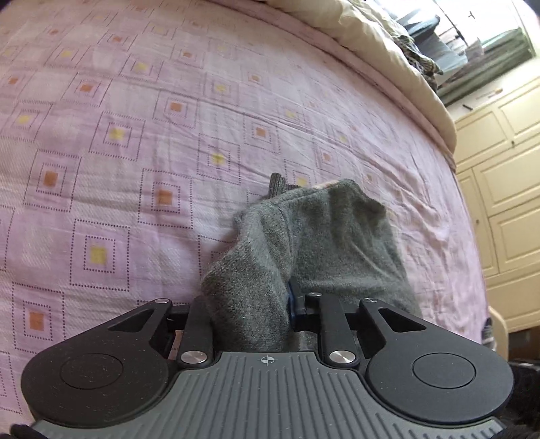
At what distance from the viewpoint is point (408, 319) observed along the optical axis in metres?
0.075

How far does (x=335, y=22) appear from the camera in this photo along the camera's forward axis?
364 mm

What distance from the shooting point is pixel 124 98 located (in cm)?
15.6

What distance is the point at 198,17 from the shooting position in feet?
0.809

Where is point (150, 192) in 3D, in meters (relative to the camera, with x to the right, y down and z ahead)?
(-0.075, -0.021, 0.149)

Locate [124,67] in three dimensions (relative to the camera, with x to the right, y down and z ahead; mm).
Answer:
(-127, -141, 164)

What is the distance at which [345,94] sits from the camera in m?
0.372

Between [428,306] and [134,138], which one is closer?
[134,138]

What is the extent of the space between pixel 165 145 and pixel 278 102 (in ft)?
0.483

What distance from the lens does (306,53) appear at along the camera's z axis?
362 mm

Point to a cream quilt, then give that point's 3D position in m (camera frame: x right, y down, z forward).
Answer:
(388,44), at (0.305, -0.460, 0.460)

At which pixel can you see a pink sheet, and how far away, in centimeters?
(142, 142), 15.6 centimeters

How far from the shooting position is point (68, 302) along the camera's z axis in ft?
0.329

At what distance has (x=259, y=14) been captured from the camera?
12.73 inches

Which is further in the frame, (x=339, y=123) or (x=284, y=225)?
(x=339, y=123)

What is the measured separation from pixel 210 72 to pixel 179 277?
0.201 metres

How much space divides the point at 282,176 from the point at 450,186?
26.45 inches

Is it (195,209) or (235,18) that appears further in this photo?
(235,18)

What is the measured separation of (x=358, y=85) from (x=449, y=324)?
0.492 metres
